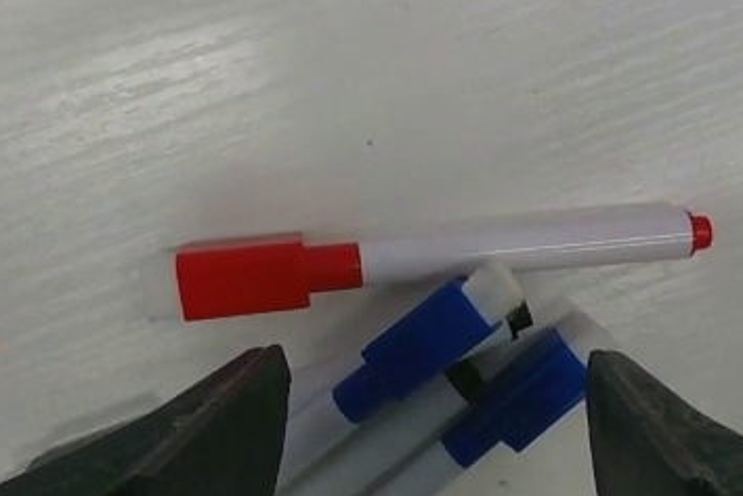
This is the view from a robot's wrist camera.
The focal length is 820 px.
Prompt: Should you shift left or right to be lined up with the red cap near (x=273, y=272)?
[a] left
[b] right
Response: a

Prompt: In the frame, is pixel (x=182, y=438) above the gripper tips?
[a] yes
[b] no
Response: b

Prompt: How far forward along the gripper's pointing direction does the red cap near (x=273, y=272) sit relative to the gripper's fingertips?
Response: 0.014 meters

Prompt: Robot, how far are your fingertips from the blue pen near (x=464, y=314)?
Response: 0.011 meters

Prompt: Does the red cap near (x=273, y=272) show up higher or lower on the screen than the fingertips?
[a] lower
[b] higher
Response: b

